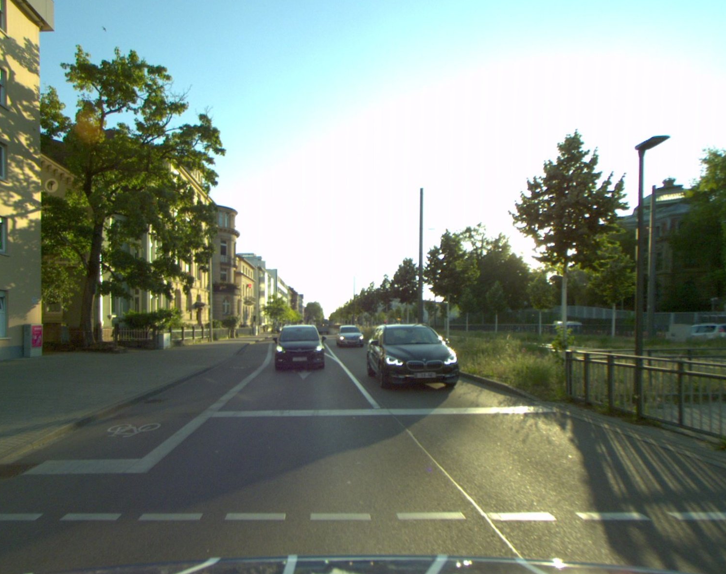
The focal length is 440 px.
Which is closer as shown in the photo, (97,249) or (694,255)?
(97,249)

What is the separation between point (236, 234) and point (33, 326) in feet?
138

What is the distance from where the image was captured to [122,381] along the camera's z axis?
11.6 meters

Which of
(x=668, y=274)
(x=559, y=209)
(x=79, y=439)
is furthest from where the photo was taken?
(x=668, y=274)

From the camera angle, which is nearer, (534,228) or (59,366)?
(534,228)

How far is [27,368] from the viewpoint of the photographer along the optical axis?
13.1 meters

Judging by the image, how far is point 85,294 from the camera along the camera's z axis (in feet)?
78.8

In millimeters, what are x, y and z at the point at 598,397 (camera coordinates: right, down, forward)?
(4320, 2129, 8996)

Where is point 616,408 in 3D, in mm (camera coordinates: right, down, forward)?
(3935, 1973, 7643)

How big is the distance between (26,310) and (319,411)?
14798mm

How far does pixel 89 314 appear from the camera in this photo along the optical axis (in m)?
19.7

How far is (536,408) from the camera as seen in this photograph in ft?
28.8

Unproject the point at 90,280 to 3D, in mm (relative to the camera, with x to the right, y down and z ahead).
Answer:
(-13258, -374, 19708)

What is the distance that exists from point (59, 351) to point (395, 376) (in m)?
17.7

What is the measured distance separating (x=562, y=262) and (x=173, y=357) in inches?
665

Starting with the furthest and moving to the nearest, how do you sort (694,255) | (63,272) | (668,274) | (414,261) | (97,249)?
1. (668,274)
2. (694,255)
3. (414,261)
4. (63,272)
5. (97,249)

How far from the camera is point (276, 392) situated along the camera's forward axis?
1072cm

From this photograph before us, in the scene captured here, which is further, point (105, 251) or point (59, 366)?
point (105, 251)

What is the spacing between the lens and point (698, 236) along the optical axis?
73.9 meters

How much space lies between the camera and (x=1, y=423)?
631 centimetres

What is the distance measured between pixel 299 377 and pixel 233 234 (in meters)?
45.4

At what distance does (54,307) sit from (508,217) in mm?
25146

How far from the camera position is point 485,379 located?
40.1 ft
